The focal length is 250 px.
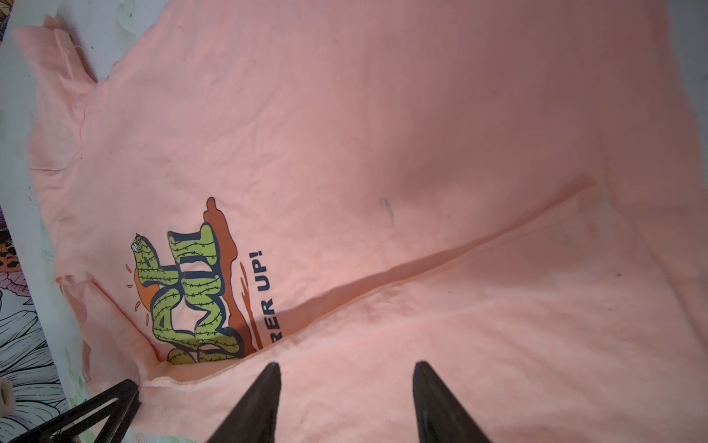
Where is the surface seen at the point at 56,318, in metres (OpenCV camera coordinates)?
(-0.545, 0.147, 0.463)

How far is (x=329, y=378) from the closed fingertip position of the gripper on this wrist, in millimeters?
110

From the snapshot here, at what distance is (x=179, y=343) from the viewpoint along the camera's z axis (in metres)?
0.276

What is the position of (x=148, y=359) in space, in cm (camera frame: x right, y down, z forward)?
(-23.4, 13.7, 29.1)

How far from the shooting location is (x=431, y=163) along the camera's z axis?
135mm

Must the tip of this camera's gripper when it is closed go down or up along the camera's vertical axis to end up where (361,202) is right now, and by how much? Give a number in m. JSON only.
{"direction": "up", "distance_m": 0.069}

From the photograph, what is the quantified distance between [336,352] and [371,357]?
28mm

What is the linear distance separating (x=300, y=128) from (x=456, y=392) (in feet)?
0.604

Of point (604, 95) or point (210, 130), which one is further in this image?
point (210, 130)

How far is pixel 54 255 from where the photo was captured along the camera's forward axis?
40.6 cm

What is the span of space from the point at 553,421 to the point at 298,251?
17.2 centimetres

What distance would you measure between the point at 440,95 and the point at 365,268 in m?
0.101

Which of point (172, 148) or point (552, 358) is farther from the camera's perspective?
point (172, 148)

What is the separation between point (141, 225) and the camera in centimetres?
27.4

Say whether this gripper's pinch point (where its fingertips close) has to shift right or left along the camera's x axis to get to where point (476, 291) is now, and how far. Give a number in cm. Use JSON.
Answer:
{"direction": "right", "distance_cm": 7.2}

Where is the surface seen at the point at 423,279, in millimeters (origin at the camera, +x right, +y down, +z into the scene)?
(45, 26, 147)

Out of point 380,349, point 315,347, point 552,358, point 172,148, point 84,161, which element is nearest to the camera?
point 552,358

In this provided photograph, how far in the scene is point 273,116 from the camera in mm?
175

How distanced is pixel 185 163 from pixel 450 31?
0.224 meters

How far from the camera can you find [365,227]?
0.517 ft

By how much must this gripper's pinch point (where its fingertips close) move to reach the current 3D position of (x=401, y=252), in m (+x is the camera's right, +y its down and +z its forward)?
(0.034, -0.040, 0.056)

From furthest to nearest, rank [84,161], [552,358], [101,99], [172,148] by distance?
[84,161] > [101,99] > [172,148] > [552,358]

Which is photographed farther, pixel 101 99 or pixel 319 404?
pixel 101 99

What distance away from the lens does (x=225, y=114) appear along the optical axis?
0.637ft

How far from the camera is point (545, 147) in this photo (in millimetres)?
113

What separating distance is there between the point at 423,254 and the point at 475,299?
0.035 metres

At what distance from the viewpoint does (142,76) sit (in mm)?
234
